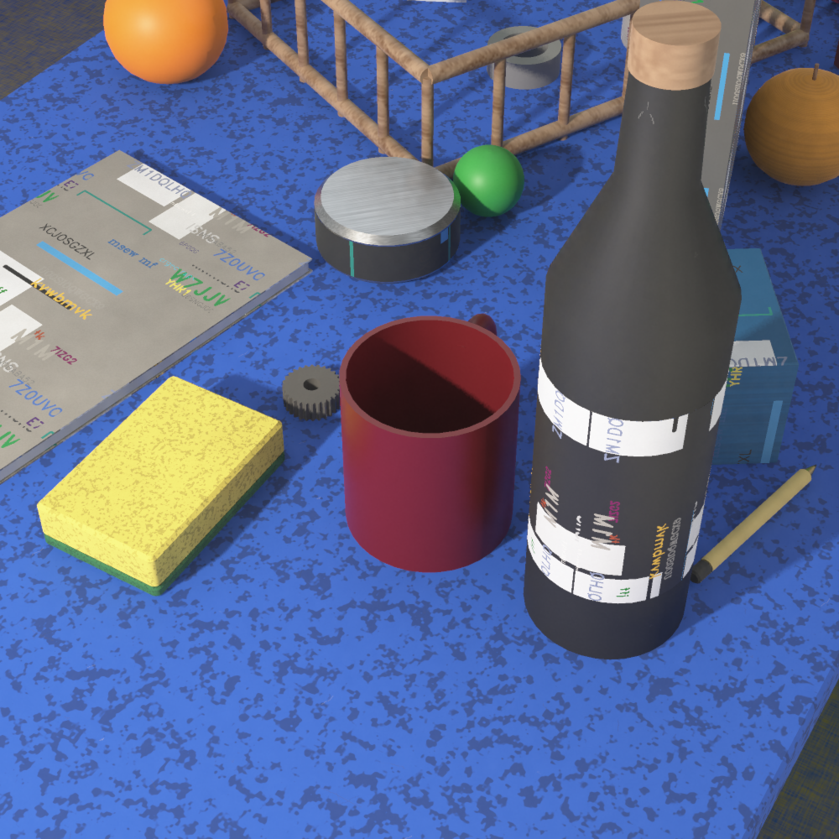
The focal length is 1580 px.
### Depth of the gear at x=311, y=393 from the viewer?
82.6 centimeters

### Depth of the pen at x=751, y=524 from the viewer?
76.6 centimeters

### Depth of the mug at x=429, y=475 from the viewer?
70.7 centimeters

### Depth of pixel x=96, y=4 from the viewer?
275.5 centimeters

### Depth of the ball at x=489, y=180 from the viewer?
92.5 centimeters

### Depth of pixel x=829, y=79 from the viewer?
94.5 centimeters

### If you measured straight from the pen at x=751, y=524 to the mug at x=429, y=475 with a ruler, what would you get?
16.9 centimeters

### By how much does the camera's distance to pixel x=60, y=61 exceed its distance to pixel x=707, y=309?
49.6 centimeters

